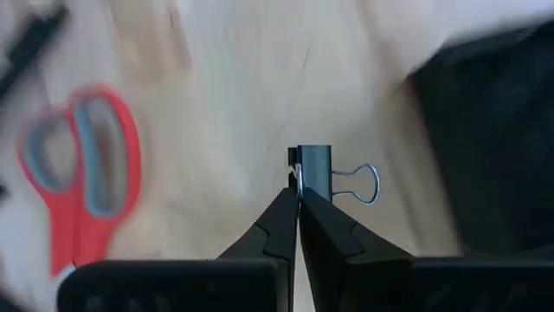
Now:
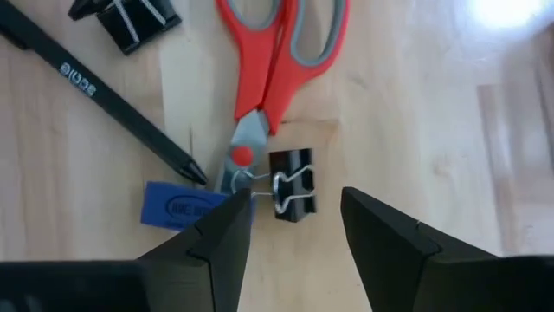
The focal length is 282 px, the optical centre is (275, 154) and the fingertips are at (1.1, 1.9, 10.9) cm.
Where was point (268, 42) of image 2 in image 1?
[70, 202]
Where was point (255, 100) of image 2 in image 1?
[67, 256]
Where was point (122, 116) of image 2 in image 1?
out of view
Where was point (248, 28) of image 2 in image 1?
[52, 193]
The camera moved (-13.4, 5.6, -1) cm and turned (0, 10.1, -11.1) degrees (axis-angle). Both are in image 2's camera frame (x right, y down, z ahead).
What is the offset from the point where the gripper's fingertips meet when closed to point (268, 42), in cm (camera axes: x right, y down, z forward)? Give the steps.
Match in image 1: (70, 202)
Lens distortion: small
Corrected for the turn = (70, 202) rotated by (0, -10.1, 11.1) degrees = (-25, 158)
Shift in x = -25 - 268 = -293 px
Pixels from centre = -25 - 275 = -300 px
Depth = (focal length × move right - pixels from centre × move ahead) / shift = (282 × (-13.4) - (-300) × (-1)) / (-293) = (-3778.8 - 300) / (-293) = -4078.8 / (-293) = 13.9 cm
Right of the camera = (x - centre x) × depth / focal length = (268 - 275) × 13.9 / 282 = -0.3 cm
Down from the camera = (y - centre y) × depth / focal length = (42 - 154) × 13.9 / 282 = -5.5 cm
From the fingertips = (right, down, depth) - fingertips = (-0.3, -5.5, 13.9) - (1.1, 1.9, 10.9) = (-1.4, -7.4, 3.0) cm
Between the fingers? no
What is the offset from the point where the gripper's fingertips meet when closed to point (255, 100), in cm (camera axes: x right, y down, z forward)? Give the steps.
Match in image 1: (67, 256)
Lens distortion: small
Corrected for the turn = (67, 256) rotated by (0, -10.1, 11.1) degrees = (-42, 219)
Shift in x = -42 - 255 = -297 px
Pixels from centre = -42 - 275 = -317 px
Depth = (focal length × move right - pixels from centre × move ahead) / shift = (282 × (-13.4) - (-317) × (-1)) / (-297) = (-3778.8 - 317) / (-297) = -4095.8 / (-297) = 13.8 cm
Right of the camera = (x - centre x) × depth / focal length = (255 - 275) × 13.8 / 282 = -1.0 cm
Down from the camera = (y - centre y) × depth / focal length = (100 - 154) × 13.8 / 282 = -2.6 cm
From the fingertips = (right, down, depth) - fingertips = (-1.0, -2.6, 13.8) - (1.1, 1.9, 10.9) = (-2.1, -4.5, 2.9) cm
Between the fingers? no
